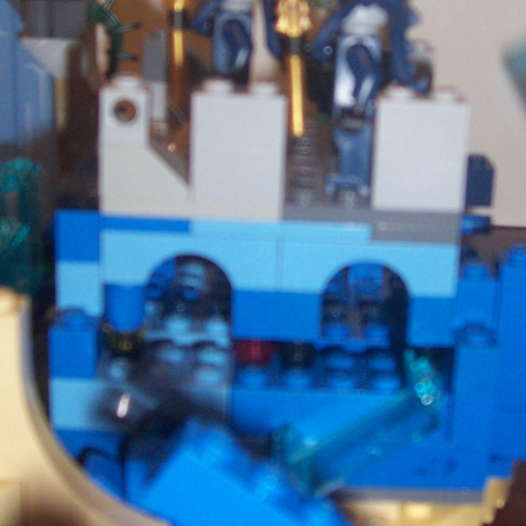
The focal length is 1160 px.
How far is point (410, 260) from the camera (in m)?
0.207
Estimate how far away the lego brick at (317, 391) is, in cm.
21.4
